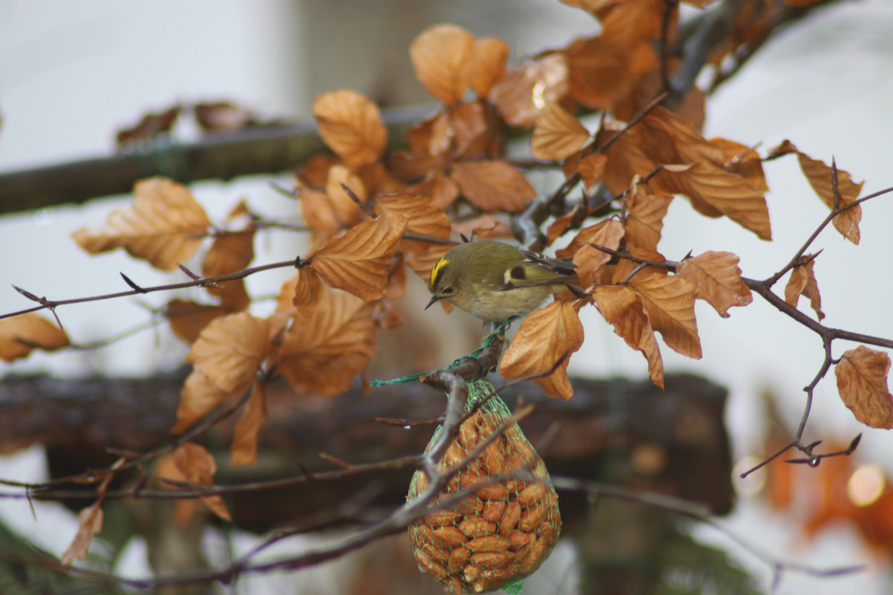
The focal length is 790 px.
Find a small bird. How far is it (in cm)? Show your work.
Pixel: (496, 279)
Opposite edges: (430, 279), (577, 279)
Span in the image = 577 - 430 = 147 px
Physical span ~ 8.7 cm
Distance = focal length * physical span / span in the image = 790 * 8.7 / 147 = 46.8 cm
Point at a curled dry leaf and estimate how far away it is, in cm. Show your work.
Pixel: (152, 226)
Opposite edges: (75, 240), (205, 215)
Span in the image = sqrt((205 - 75)**2 + (240 - 215)**2) = 132 px
Physical span ~ 6.5 cm
Distance = focal length * physical span / span in the image = 790 * 6.5 / 132 = 38.9 cm
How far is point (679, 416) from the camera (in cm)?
57.1
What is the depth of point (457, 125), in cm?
41.5
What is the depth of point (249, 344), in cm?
35.9
